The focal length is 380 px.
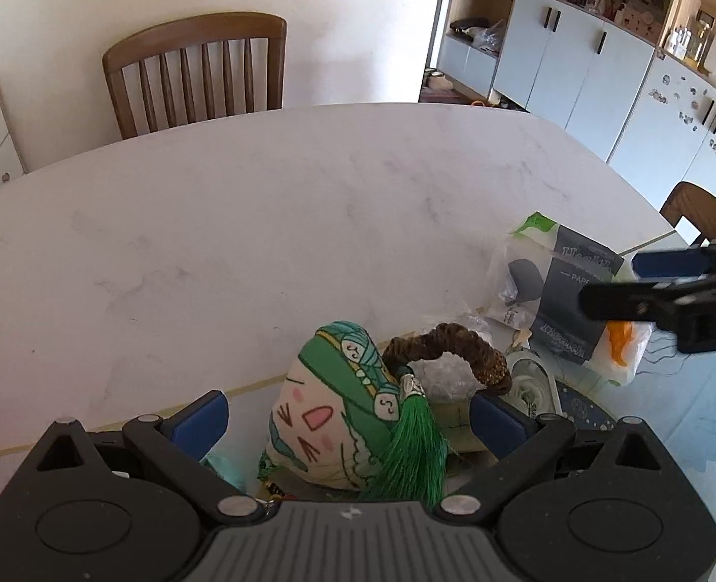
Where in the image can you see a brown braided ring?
(450, 345)

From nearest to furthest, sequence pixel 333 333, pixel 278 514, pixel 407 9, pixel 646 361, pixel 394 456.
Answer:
pixel 278 514 → pixel 394 456 → pixel 333 333 → pixel 646 361 → pixel 407 9

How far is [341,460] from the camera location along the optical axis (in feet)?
0.428

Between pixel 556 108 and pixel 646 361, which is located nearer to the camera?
pixel 646 361

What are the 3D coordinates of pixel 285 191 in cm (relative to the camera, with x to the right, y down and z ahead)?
(-5.6, -7.8, 28.4)

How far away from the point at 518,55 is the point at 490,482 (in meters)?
2.554

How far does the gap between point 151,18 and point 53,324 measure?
2.906ft

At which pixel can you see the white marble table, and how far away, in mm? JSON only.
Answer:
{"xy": [232, 229], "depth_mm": 251}

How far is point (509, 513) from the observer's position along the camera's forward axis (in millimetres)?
53

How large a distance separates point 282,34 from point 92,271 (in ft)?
2.662

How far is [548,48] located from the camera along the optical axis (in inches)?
65.60

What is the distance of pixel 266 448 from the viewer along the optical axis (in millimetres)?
150

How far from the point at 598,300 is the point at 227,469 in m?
0.192

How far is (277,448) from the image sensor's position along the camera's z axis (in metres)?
0.141

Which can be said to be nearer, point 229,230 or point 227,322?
point 227,322

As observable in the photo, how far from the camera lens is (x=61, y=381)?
16.3cm

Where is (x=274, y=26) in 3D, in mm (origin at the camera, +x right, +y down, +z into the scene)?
(-194, -632, 728)

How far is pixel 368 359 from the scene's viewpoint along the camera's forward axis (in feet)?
0.498

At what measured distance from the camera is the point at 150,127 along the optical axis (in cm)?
79.5
